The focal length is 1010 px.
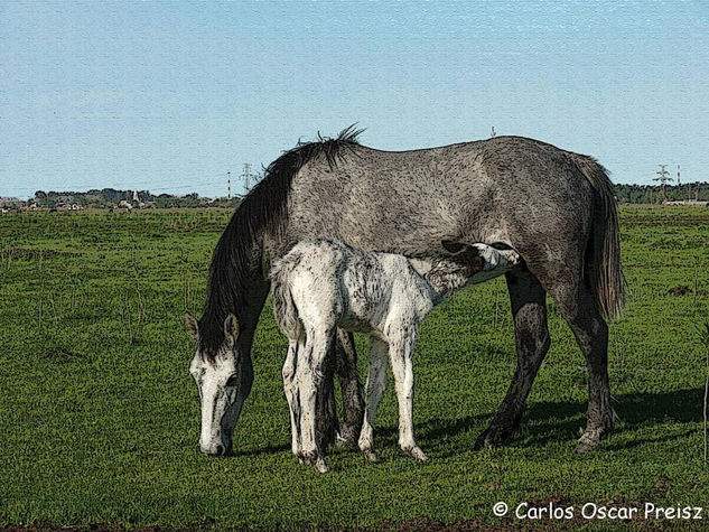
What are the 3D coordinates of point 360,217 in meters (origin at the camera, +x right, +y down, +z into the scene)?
(0.05, -0.46, 9.67)

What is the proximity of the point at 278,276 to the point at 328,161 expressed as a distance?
1.50m

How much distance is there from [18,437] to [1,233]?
41760 mm

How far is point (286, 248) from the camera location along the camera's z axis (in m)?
9.68

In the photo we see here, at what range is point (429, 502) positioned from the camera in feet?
24.5

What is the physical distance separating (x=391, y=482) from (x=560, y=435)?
274 cm

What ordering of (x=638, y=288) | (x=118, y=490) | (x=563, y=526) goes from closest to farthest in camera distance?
(x=563, y=526)
(x=118, y=490)
(x=638, y=288)

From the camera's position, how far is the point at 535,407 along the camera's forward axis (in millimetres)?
11977

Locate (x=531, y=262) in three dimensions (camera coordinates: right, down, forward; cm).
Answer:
(167, -3, 951)

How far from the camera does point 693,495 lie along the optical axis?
7.44 metres

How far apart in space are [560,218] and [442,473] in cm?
266

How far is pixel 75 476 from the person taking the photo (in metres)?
8.82

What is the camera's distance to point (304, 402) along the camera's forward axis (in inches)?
347

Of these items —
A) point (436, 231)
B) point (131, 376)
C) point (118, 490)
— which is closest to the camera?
point (118, 490)

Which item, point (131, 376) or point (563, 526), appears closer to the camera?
point (563, 526)

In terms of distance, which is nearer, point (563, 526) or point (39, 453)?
point (563, 526)

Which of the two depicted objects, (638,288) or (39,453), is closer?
(39,453)

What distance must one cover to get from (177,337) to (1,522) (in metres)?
10.3

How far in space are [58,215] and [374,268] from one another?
74.3 metres

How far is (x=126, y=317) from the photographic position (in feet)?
65.4

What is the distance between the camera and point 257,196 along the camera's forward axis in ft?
32.2

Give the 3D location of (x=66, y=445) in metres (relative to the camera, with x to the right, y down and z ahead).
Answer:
(-2.90, 1.81, 10.16)

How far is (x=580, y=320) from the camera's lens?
9.53m
